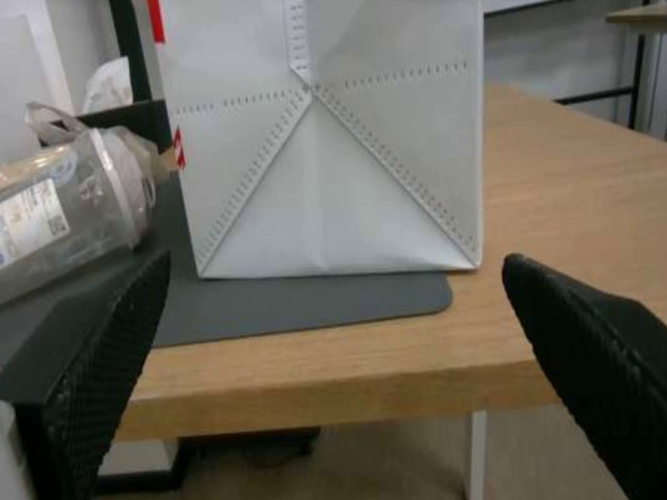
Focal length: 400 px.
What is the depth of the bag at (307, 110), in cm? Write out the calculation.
Physical size ≈ 19.0 cm
Endpoints: (169, 110), (481, 110)
Apparent size = 481 − 169 = 312 px
Depth = focal length × physical size ÷ apparent size = 400 × 19.0 ÷ 312 = 24.4 cm
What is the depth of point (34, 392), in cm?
6.8
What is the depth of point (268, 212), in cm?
26.8
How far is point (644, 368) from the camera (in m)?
0.074
